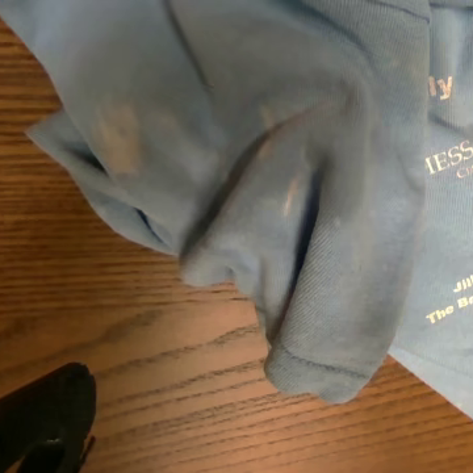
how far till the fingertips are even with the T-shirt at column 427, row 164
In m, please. 0.077 metres
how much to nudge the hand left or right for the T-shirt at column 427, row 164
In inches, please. right by 1.8 inches
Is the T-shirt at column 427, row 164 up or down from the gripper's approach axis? up
